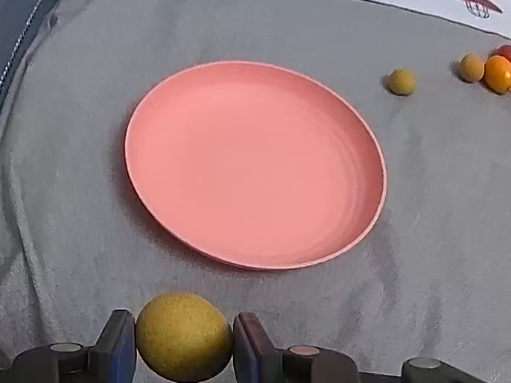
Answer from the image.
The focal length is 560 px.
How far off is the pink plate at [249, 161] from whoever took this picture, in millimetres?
~429 mm
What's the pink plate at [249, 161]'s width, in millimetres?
~200 mm
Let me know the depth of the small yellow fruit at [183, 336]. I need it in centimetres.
~13.1 cm
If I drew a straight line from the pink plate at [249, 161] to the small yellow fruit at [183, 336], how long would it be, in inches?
~12.1 in
